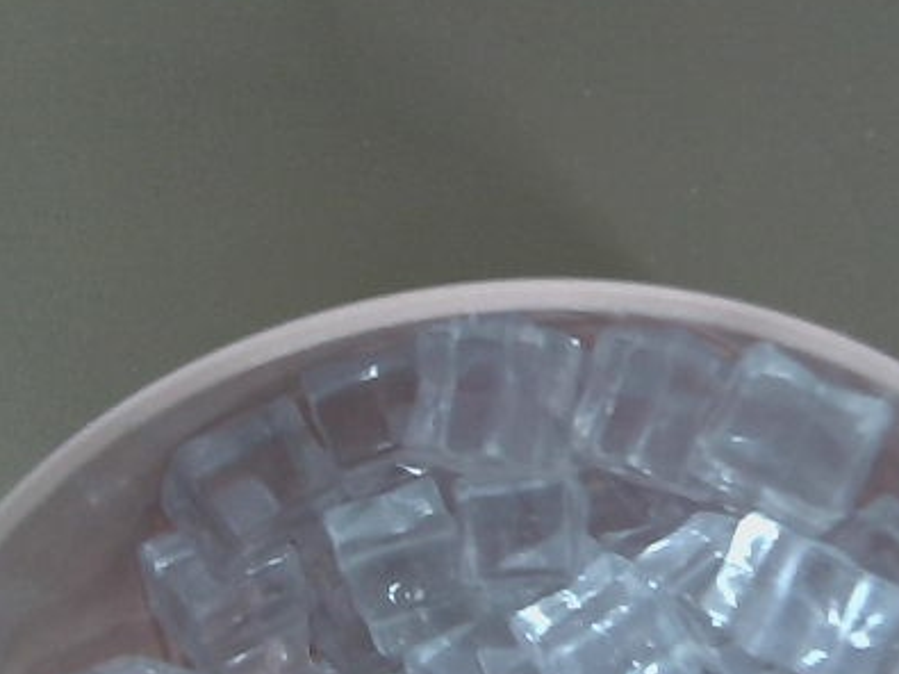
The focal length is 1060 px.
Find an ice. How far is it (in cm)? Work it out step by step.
Pixel: (806, 420)
Opposite edges: (715, 407), (865, 479)
Size in the image = √((865 - 715)² + (479 - 407)²) = 166 px
Actual size ≈ 3.0 cm
Distance from the camera = focal length · actual size / size in the image = 1060 · 3.0 / 166 = 19.2 cm
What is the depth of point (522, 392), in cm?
19.5
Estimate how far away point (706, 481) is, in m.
0.192
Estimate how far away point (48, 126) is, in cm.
21.5
